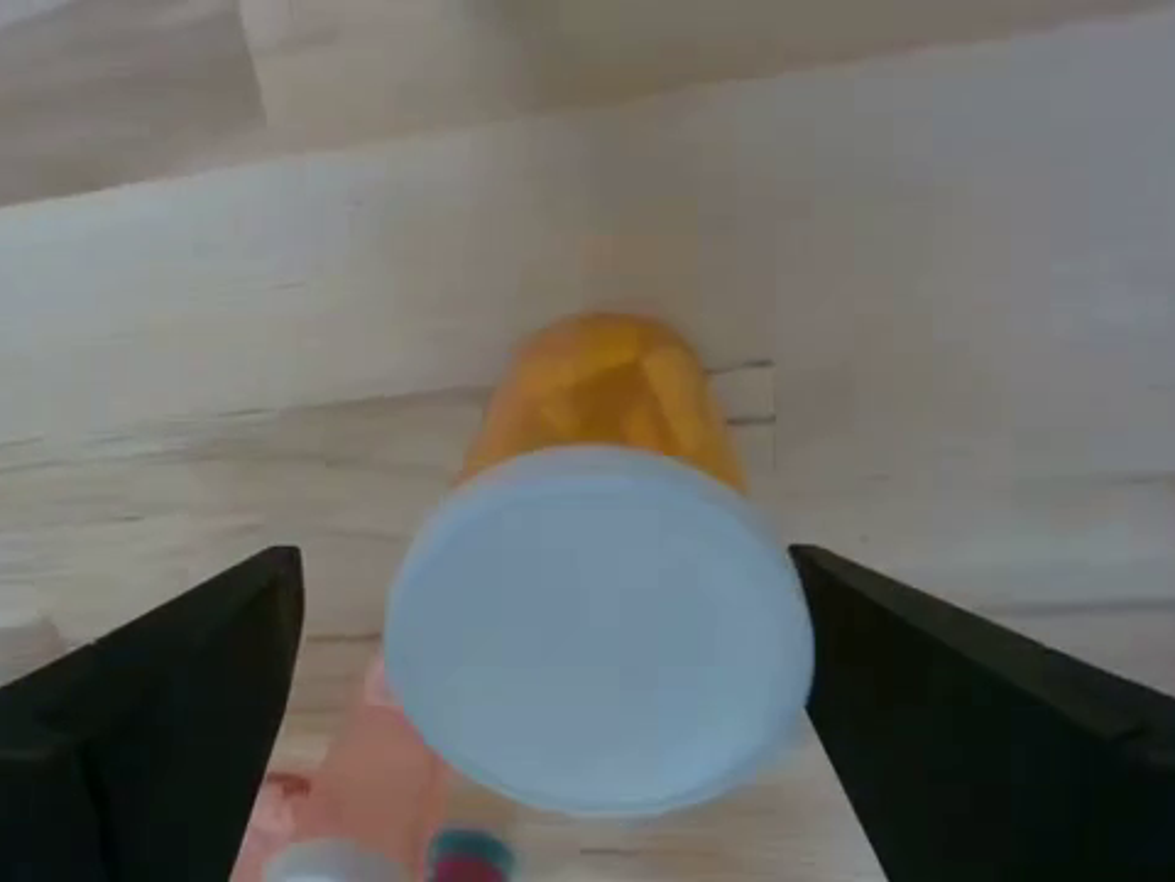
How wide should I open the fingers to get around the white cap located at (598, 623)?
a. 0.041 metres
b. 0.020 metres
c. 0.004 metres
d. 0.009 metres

a. 0.041 metres

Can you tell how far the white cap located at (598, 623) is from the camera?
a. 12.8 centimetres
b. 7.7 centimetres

b. 7.7 centimetres

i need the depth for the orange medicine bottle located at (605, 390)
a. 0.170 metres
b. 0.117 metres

b. 0.117 metres

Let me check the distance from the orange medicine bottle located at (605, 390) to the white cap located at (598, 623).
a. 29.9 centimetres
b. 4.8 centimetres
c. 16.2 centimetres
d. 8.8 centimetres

b. 4.8 centimetres

